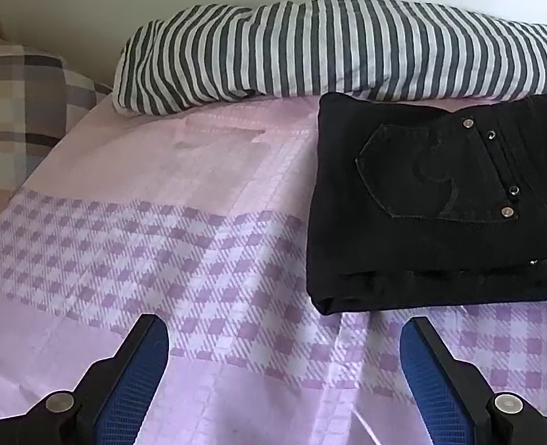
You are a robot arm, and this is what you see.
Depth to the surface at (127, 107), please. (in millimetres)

519 mm.

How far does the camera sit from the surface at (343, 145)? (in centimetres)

34.6 cm.

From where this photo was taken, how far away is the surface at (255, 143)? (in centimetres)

44.2 cm.

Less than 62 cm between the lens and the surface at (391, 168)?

Yes.

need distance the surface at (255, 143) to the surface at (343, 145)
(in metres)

0.127 m.

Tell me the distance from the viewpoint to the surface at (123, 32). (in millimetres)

680 mm.

